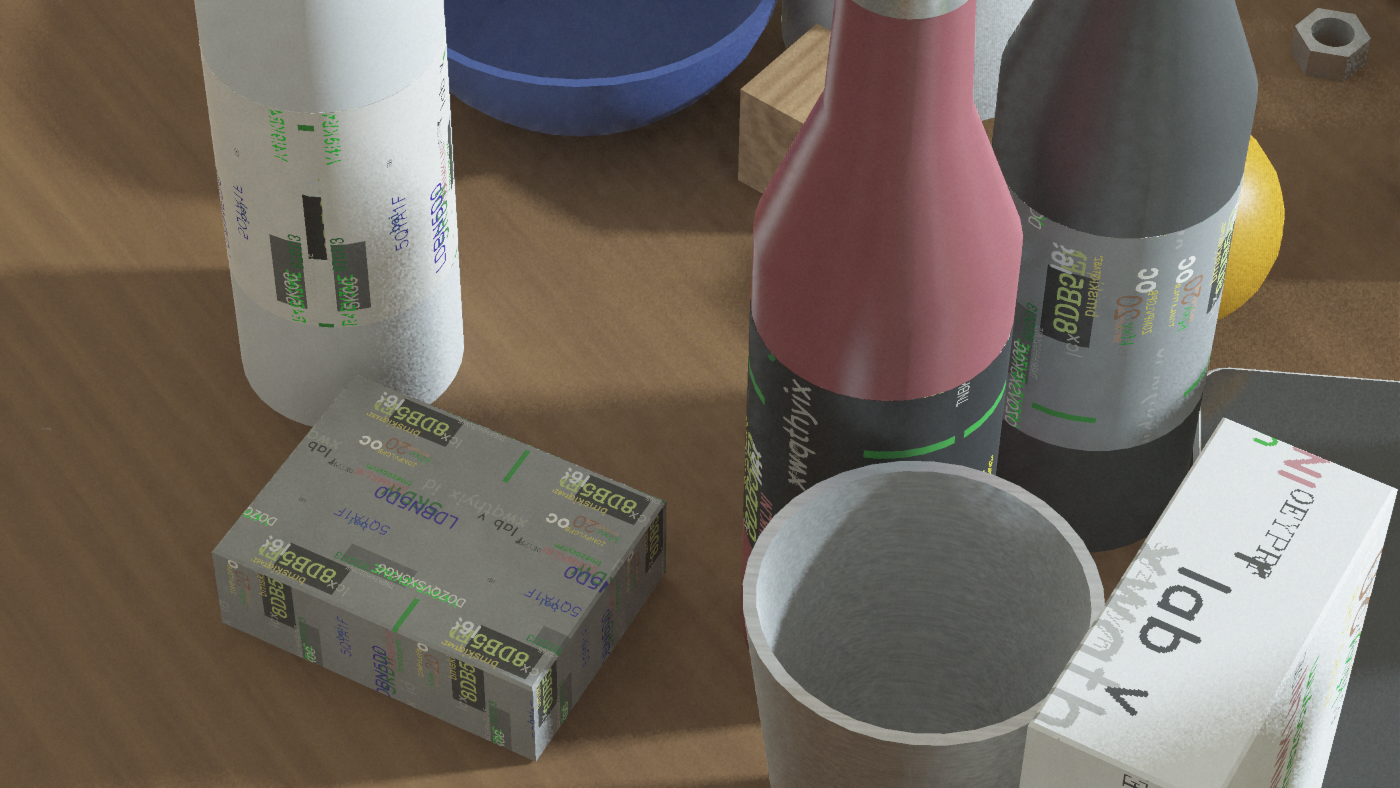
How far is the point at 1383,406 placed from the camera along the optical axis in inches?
34.89

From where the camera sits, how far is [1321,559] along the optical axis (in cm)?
64.9

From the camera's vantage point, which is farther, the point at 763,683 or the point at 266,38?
the point at 266,38

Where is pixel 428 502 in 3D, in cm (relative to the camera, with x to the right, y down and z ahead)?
(-6.7, 2.7, 83.2)

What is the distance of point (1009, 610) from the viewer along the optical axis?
76.4cm

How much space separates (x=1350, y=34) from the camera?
98.6 centimetres

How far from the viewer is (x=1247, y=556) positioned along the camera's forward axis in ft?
2.13

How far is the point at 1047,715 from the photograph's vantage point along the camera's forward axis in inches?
24.52

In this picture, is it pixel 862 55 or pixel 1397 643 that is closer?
pixel 862 55

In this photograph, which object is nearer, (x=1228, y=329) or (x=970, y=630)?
(x=970, y=630)

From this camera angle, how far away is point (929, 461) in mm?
750

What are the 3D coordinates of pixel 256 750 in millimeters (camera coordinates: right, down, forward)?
(-108, 87, 818)

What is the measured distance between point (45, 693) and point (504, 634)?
0.12 m

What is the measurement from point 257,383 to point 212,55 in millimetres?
116

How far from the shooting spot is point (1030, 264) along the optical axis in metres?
0.80

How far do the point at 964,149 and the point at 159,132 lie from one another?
32.9cm

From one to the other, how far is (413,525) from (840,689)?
0.12 metres
